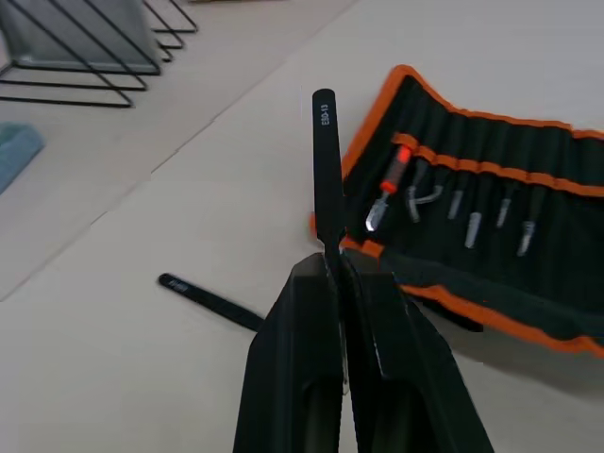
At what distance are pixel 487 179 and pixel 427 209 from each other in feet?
0.16

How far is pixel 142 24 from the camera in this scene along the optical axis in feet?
1.09

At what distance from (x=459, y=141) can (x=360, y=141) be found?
0.07 m

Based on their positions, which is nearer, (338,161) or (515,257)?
(338,161)

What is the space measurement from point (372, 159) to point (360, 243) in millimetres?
65

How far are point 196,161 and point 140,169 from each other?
0.04 metres

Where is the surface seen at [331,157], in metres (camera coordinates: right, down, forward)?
(0.010, -0.022, 0.120)

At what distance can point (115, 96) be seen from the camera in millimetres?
360

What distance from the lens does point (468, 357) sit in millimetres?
175

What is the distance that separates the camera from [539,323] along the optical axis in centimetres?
17.5

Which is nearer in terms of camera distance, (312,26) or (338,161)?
(338,161)

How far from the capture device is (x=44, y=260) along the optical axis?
23.7 cm

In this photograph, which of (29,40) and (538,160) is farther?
(29,40)

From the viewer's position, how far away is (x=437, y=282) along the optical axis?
0.634 ft

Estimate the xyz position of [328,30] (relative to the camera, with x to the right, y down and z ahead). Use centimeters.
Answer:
(3.0, -21.7, 41.2)

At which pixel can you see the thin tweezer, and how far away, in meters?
(326, 174), 0.117 meters

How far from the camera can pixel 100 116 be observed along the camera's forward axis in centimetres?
34.1

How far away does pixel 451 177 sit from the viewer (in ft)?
0.81
